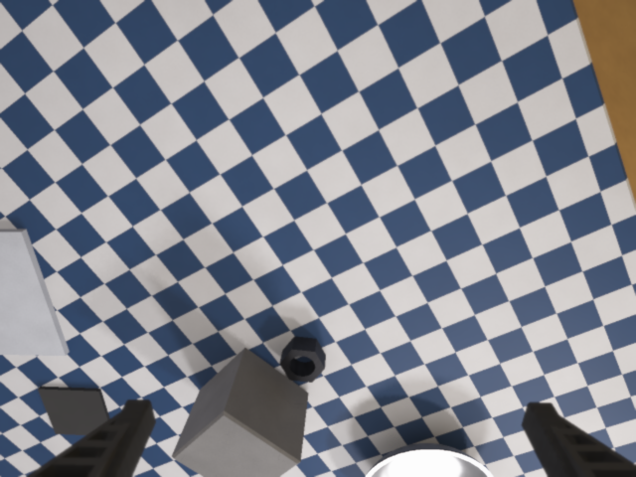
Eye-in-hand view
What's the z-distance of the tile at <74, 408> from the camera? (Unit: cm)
about 31.6 cm
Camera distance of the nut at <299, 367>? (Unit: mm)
about 281 mm
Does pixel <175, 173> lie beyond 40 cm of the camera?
nope
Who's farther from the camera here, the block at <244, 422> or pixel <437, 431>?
pixel <437, 431>
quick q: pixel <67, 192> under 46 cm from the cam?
yep
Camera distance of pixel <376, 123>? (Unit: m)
about 0.217 m
